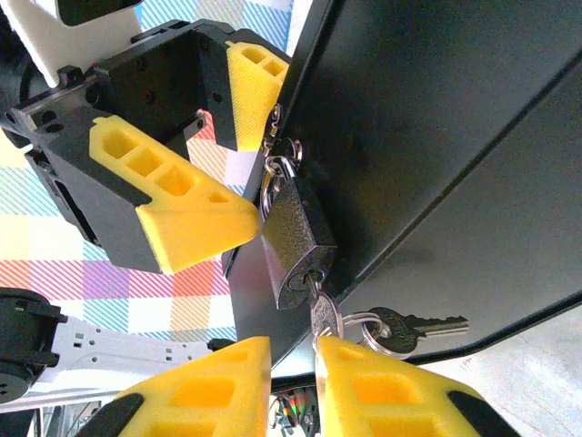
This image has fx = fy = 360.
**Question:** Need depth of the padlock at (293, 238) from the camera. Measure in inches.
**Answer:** about 4 inches

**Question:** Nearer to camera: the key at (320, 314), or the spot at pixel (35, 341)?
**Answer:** the key at (320, 314)

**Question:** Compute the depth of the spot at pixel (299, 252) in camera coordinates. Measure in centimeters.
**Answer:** about 11 centimeters

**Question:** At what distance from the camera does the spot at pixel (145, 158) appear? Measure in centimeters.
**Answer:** about 12 centimeters

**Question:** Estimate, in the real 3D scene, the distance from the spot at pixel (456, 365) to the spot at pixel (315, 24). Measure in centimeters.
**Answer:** about 26 centimeters

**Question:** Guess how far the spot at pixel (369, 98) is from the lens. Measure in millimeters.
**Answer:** about 95 millimeters

